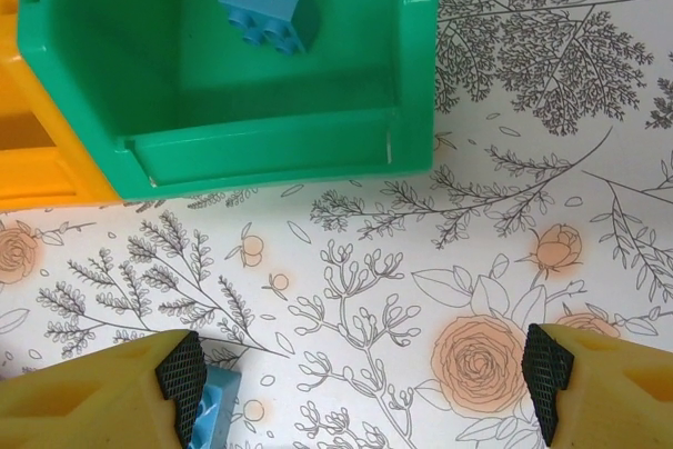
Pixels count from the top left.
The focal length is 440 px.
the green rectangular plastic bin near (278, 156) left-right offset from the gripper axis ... 3 centimeters left
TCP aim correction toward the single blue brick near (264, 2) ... 4 centimeters left / 6 centimeters up
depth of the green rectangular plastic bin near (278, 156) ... 16 centimeters
